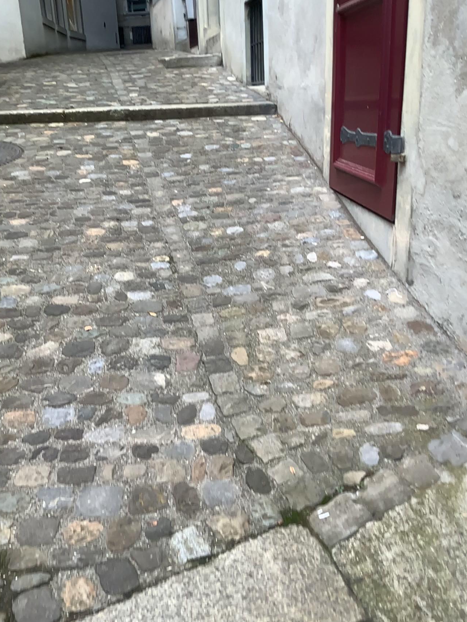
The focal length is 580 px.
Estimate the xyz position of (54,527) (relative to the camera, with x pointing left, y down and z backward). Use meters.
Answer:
(0.43, 0.52, -1.39)

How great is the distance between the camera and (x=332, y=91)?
10.1 ft

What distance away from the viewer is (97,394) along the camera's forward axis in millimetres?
1833

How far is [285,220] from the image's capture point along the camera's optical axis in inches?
114

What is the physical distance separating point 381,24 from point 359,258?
94 cm

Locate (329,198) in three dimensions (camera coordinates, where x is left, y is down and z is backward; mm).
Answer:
(-517, -608, -3119)

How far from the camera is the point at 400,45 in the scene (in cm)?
218

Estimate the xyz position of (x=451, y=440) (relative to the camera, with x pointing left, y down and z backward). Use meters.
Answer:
(-0.61, 0.36, -1.62)

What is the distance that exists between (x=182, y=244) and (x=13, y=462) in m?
1.38

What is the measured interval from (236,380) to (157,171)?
2.02m

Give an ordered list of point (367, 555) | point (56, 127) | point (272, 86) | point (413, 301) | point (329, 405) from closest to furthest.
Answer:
point (367, 555)
point (329, 405)
point (413, 301)
point (56, 127)
point (272, 86)

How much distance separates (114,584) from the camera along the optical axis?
1.27 m

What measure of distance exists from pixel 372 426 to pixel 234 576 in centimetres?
62

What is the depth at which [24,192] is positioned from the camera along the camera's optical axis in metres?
3.22

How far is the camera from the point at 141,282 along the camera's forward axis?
2399mm

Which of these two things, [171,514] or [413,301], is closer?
[171,514]

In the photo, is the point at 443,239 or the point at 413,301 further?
the point at 413,301

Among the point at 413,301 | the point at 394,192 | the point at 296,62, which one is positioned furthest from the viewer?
the point at 296,62

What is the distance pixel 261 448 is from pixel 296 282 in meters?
0.90

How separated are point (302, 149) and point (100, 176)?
4.38 feet

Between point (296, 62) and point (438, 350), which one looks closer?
point (438, 350)

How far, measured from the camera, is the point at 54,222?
2.88m

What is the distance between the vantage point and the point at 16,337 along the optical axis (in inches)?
81.2
